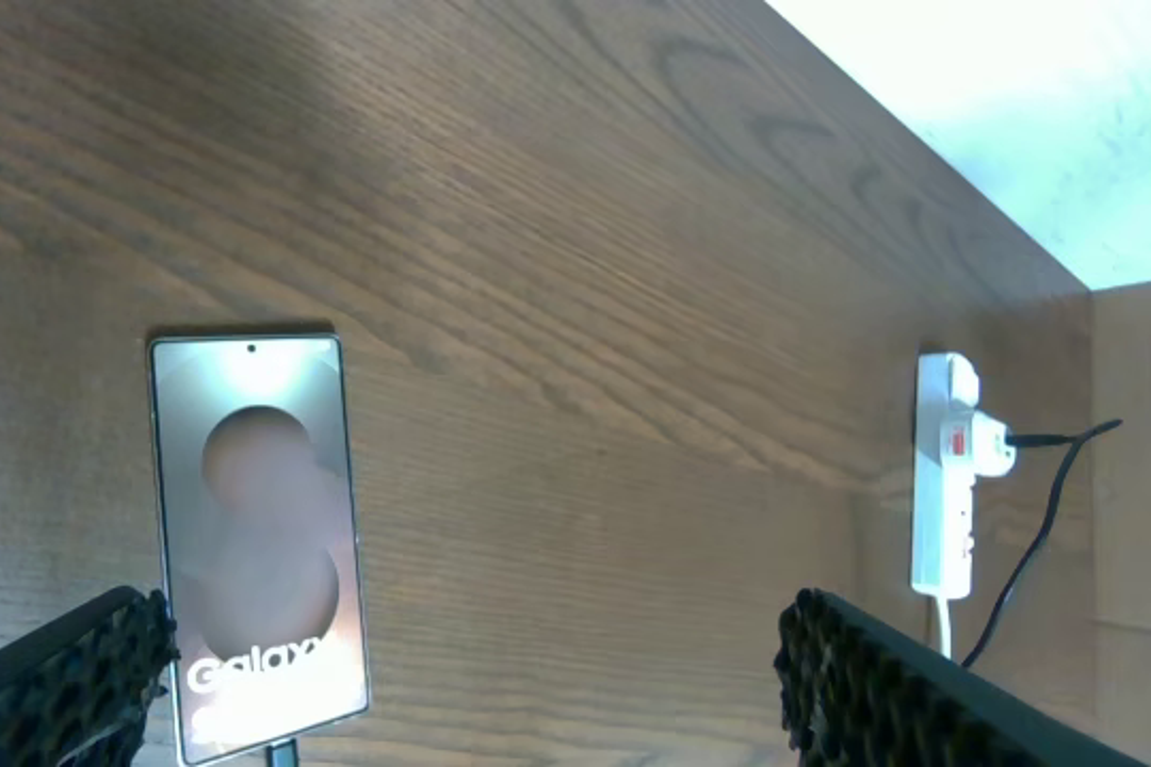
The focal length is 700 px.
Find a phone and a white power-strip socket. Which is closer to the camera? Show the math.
Phone: pixel (246, 390), depth ≈ 27.9 cm
White power-strip socket: pixel (966, 450), depth ≈ 54.7 cm
Depths: 27.9 < 54.7
Closer to the camera: phone
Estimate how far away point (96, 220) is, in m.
0.262
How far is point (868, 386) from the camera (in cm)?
56.2
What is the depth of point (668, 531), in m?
0.419
